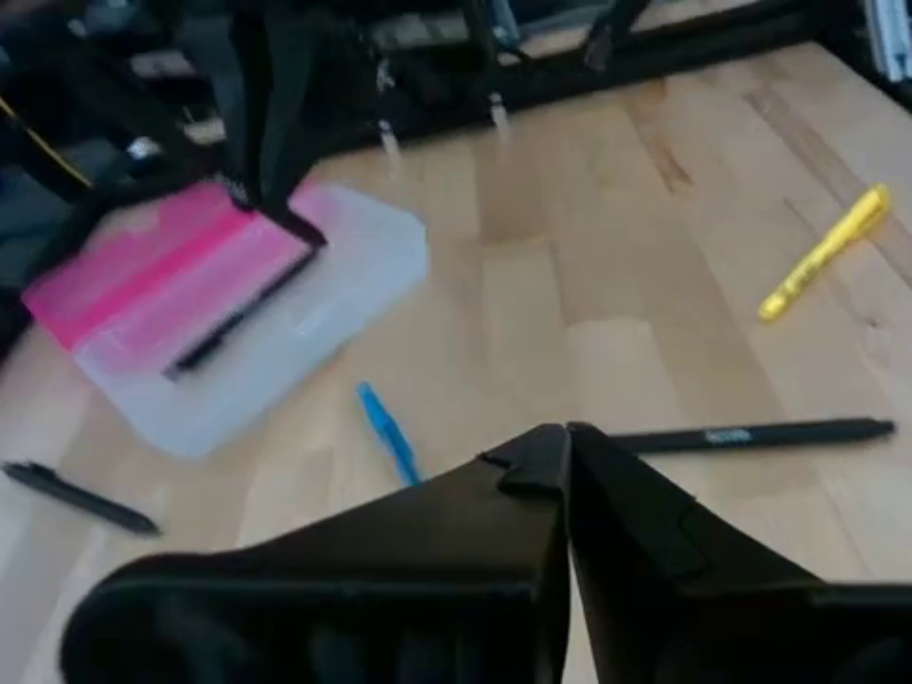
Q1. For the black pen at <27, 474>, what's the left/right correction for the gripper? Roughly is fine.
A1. 295 mm left

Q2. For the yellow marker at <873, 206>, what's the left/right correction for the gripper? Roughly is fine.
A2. 220 mm right

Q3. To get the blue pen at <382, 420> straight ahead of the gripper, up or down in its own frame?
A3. down

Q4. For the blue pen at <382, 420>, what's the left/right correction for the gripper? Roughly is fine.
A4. 72 mm left

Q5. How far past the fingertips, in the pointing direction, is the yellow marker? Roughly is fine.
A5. 283 mm

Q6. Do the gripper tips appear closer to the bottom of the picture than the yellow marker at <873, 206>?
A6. yes

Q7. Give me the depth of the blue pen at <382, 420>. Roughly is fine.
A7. 343 mm

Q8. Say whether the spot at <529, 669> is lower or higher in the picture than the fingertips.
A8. lower

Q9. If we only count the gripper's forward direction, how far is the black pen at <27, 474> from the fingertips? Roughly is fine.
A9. 226 mm

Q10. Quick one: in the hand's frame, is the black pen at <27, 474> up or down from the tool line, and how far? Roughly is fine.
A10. 144 mm down

